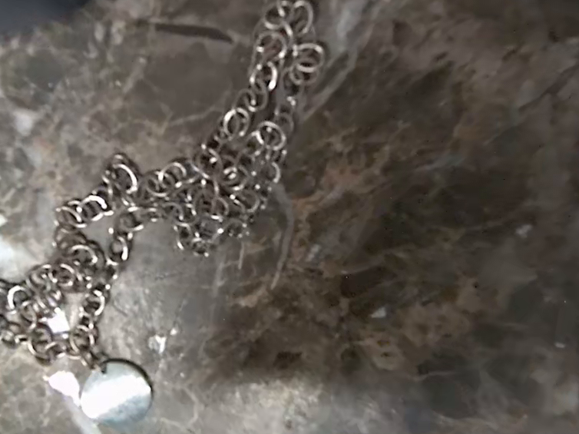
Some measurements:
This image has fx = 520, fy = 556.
The round silvery tag has a width of 0.018 m.
